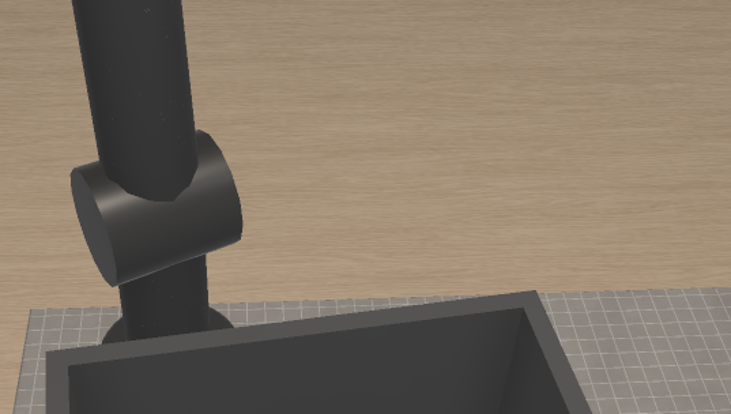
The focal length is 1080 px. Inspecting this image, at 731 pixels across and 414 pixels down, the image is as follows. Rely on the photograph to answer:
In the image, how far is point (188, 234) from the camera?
2.410 ft

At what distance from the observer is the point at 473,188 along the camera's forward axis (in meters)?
2.462

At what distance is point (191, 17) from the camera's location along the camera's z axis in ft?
9.545

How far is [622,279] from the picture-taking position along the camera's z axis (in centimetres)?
227.9

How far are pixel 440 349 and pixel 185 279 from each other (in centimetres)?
20.3

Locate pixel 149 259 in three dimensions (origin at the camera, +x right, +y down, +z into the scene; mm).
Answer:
(-146, 35, 728)

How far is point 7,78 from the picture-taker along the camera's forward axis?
2663 millimetres

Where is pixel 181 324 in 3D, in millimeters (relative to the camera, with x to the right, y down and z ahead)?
(-137, 88, 803)

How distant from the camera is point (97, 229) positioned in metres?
0.730

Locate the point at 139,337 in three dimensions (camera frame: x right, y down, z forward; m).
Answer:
(-0.171, 0.098, 0.814)

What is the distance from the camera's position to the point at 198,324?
32.21 inches

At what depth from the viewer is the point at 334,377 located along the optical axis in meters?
0.678

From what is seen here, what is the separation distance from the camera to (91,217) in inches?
28.88
